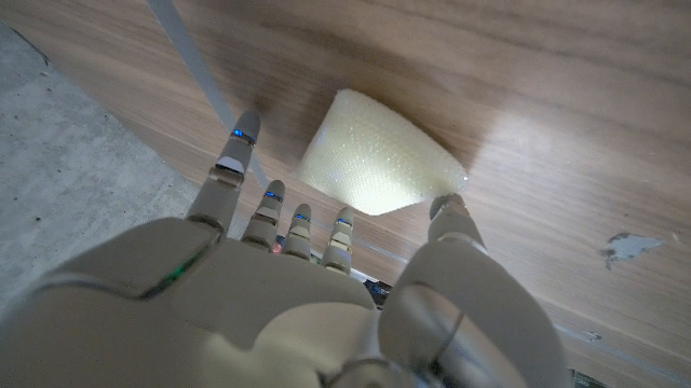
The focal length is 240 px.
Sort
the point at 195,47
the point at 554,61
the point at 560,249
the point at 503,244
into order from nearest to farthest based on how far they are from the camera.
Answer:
the point at 554,61 < the point at 195,47 < the point at 560,249 < the point at 503,244

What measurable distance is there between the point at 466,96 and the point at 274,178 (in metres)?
0.21

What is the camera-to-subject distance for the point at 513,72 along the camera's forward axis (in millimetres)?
82

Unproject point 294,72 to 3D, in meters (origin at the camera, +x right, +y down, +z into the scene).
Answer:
(-0.024, -0.061, 0.123)

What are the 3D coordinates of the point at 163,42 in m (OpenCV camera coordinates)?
(-0.108, -0.089, 0.146)

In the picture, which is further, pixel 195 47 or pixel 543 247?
pixel 543 247

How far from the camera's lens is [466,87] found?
0.306 ft

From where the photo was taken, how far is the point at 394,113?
0.11m

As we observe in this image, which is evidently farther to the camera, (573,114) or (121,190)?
(121,190)

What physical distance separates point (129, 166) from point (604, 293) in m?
0.57

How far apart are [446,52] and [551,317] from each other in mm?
338

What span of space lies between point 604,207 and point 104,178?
0.52 m

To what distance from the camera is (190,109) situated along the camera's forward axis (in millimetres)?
208

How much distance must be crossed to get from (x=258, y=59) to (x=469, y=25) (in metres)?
0.10

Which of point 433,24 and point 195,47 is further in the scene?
point 195,47

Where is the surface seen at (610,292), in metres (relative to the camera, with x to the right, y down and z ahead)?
(0.202, 0.064, 0.179)

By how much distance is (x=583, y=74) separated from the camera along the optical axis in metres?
0.07

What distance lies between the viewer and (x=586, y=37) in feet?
0.22

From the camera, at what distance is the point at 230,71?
144mm

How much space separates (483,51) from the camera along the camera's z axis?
8.1cm

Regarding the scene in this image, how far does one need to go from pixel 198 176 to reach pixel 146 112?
168 mm

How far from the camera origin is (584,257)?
155mm

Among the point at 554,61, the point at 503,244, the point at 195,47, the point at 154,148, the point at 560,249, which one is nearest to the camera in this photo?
the point at 554,61
